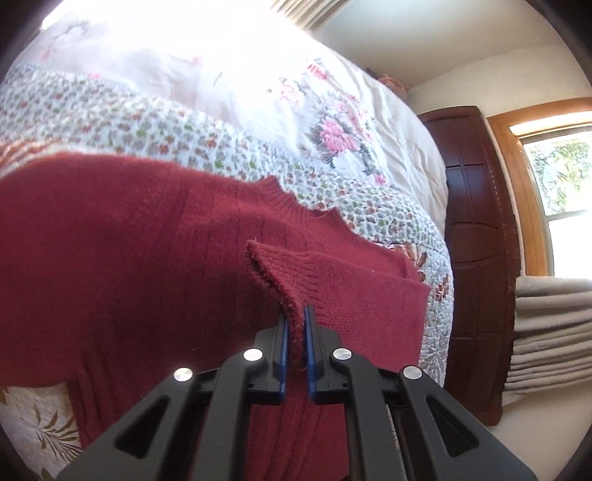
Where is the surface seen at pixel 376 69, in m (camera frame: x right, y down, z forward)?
(0.613, -1.396, 1.243)

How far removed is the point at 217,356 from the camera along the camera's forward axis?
14.8 centimetres

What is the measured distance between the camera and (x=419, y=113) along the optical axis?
1.263 meters

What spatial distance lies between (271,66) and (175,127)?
0.535 meters

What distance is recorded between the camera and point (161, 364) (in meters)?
0.130

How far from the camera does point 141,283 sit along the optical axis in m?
0.126

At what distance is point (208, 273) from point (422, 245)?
0.434 metres

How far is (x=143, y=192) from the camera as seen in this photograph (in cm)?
14.1

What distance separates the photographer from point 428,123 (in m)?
1.083

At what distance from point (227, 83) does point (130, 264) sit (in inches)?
19.90

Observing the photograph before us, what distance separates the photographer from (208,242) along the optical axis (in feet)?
0.539

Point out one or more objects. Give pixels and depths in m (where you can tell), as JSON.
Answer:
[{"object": "wood-framed window", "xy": [555, 170]}, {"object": "floral quilted bedspread", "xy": [229, 147], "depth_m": 0.253}, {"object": "dark wooden wardrobe", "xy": [477, 236], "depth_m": 0.836}]

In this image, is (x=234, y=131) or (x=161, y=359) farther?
(x=234, y=131)

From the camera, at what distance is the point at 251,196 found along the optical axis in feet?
0.765

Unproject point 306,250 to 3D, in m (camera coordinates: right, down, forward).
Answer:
(0.010, -0.001, 0.230)

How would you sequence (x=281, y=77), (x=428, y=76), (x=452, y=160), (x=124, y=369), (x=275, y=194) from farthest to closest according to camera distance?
(x=428, y=76) → (x=452, y=160) → (x=281, y=77) → (x=275, y=194) → (x=124, y=369)

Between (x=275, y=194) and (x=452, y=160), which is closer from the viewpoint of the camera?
(x=275, y=194)

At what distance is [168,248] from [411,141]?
982 mm
